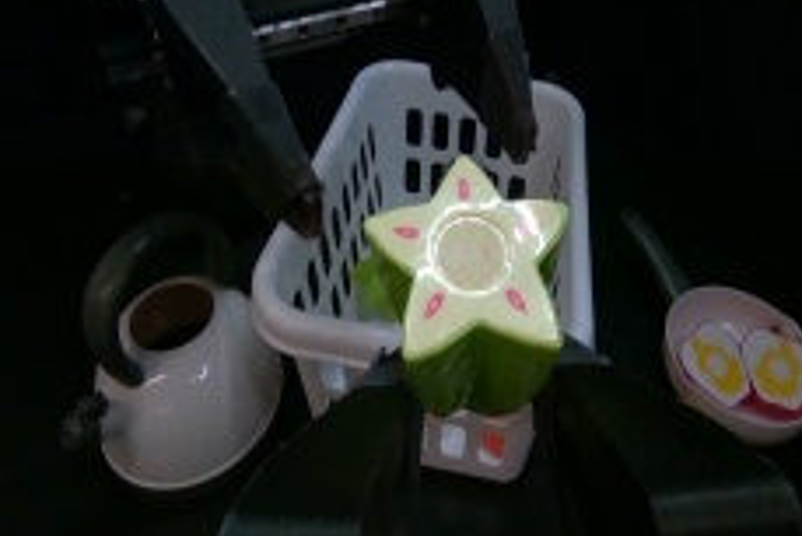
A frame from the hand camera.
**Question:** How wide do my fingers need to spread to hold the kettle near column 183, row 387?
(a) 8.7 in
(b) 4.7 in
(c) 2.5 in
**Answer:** (b)

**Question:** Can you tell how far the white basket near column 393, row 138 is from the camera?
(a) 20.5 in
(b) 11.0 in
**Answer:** (a)

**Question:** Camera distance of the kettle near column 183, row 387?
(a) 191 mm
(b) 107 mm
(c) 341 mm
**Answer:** (c)

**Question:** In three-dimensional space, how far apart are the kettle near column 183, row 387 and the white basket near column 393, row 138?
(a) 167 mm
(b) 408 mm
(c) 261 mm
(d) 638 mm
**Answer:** (c)

